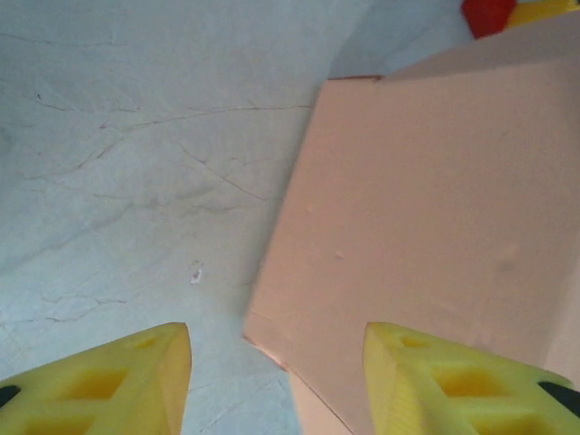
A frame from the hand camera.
How far does the hand have to reach forward to get level with the paper box near (x=442, y=188), in centimetres? Round it. Just the number.
6
State the distance between the gripper fingertips and the block near (x=488, y=5). Measure in centimetres. Round it. Just the number.
29
Gripper needs to go left or right to reach the paper box near (x=442, y=188)?
right
